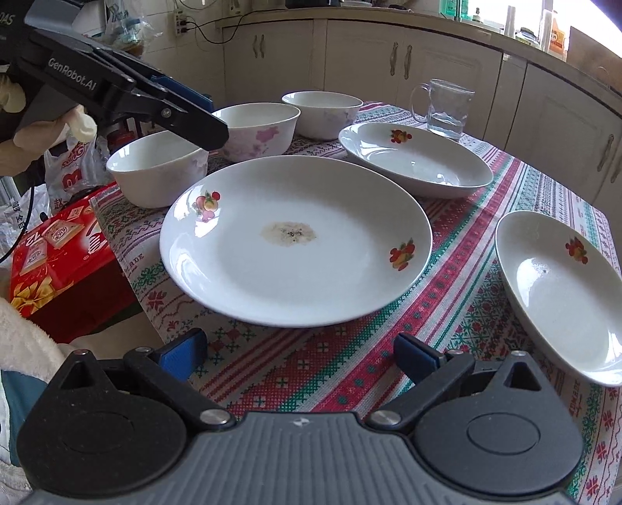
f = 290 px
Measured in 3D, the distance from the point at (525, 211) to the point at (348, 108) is 240 millimetres.
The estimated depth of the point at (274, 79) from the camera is 1326 millimetres.
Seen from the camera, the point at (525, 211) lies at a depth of 202 millimetres.
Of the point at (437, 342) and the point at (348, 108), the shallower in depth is the point at (437, 342).
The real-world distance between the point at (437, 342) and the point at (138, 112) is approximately 198 millimetres.
